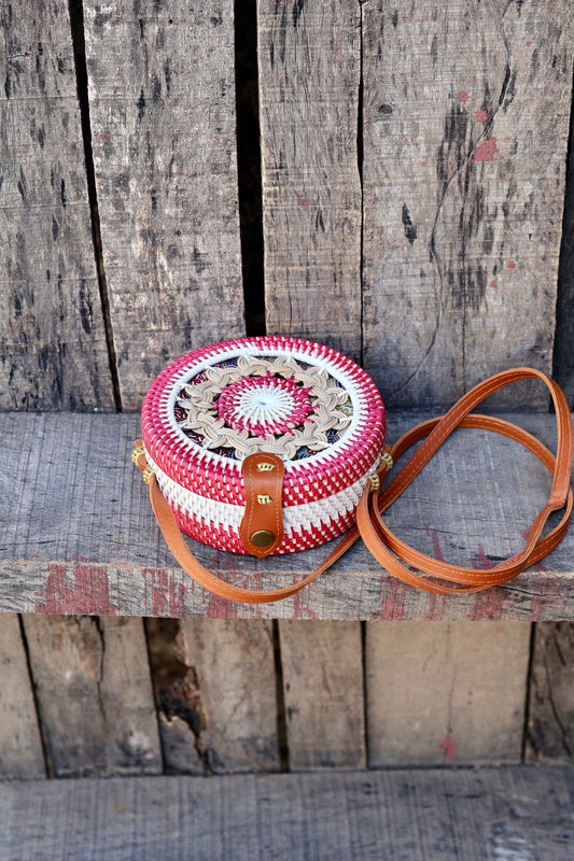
From the camera's point of view, which is nearer: the surface at <134, 704> or the woven bag lid? The woven bag lid sits closer.
If you measured straight from the woven bag lid at <264, 419> to the surface at <358, 9> with a ruler, what would you get? About 13.5 inches apart.
The surface at <209, 158> to the surface at <134, 704>, how far? Best guess: 24.3 inches.
Camera-to-surface at <209, 158> range? About 42.4 inches.
Distance of the surface at <358, 9> from the lens? I'd estimate 40.5 inches.
What's the z-distance of the surface at <54, 412> from the camera? The surface at <54, 412> sits about 46.9 inches away.
